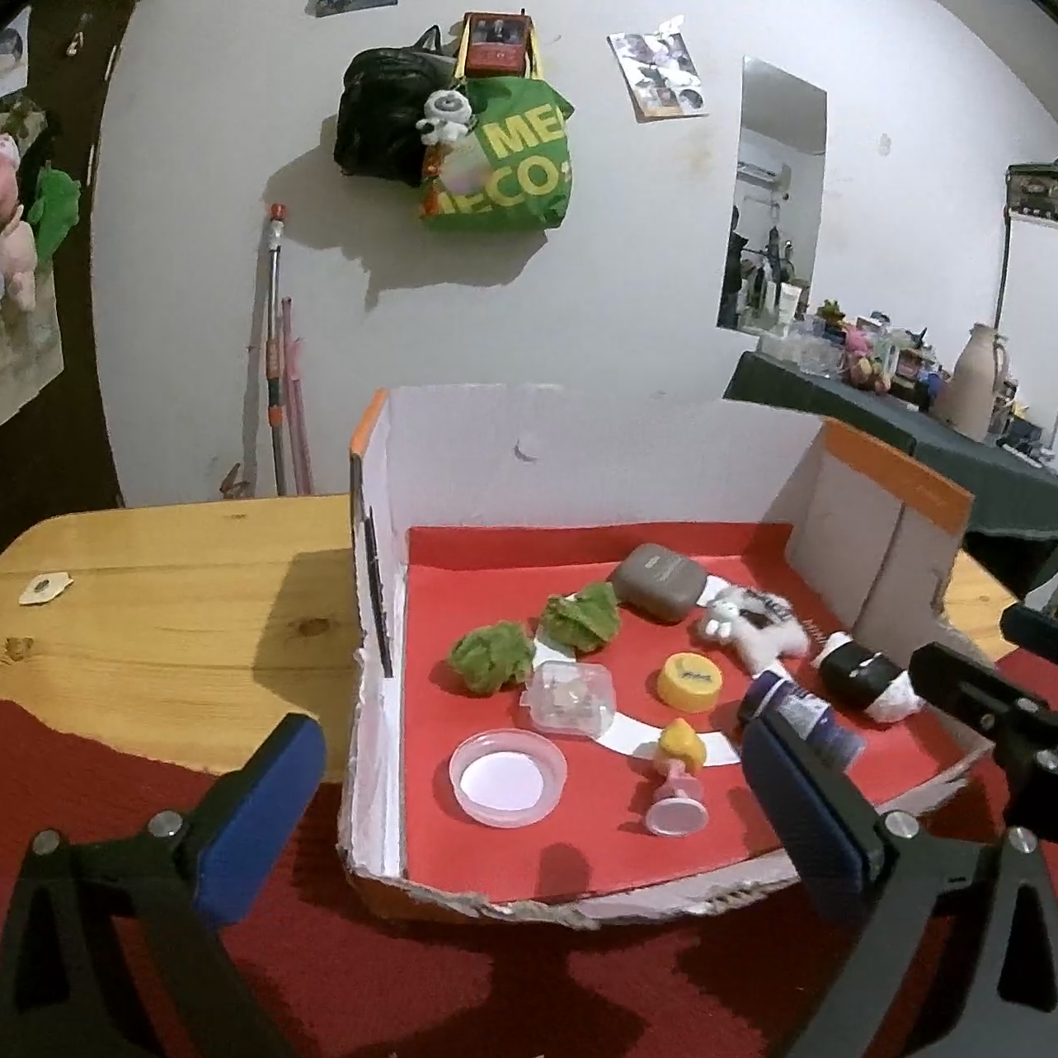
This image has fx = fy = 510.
<question>If the fuzzy green pom-pom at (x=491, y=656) were shoved straight toward the yellow cap at (x=688, y=686), which way would it slide in the camera's view, right or left?</question>
<answer>Right.</answer>
<question>If my eyes are on the yellow cap at (x=688, y=686) and I'm where the camera is, should I glance right or left to spot the fuzzy green pom-pom?</question>
<answer>Left.</answer>
